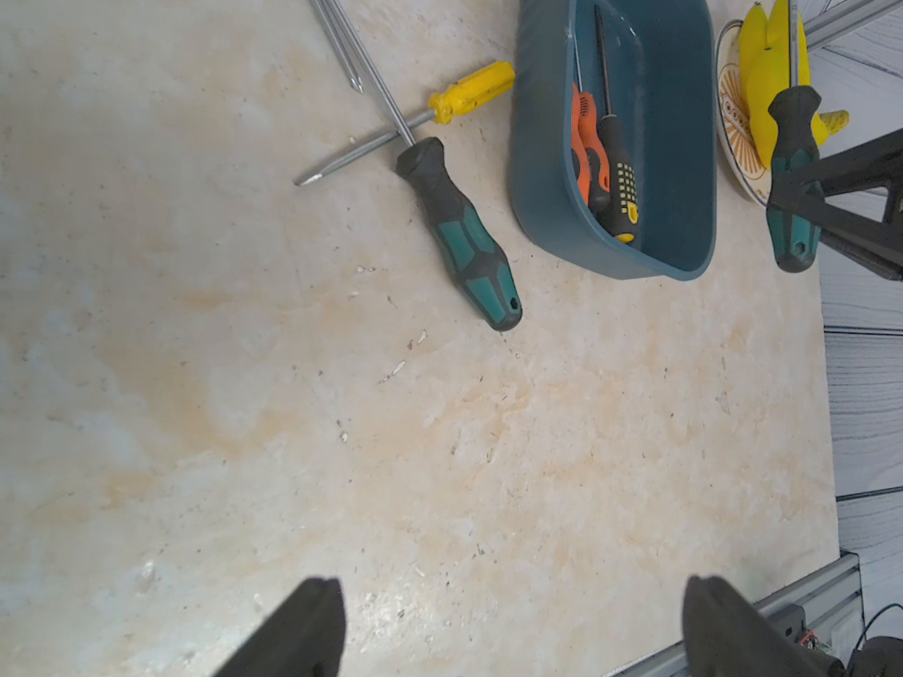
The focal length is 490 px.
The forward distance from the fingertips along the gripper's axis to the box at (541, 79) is 0.26 metres.
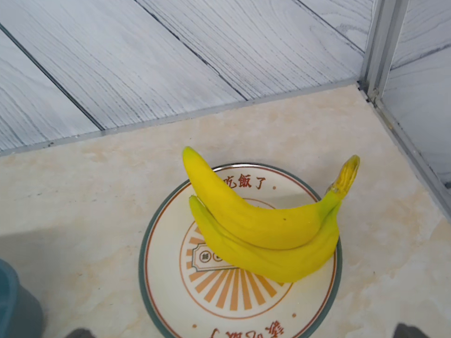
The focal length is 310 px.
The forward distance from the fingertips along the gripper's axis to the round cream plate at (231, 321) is 0.12 metres.
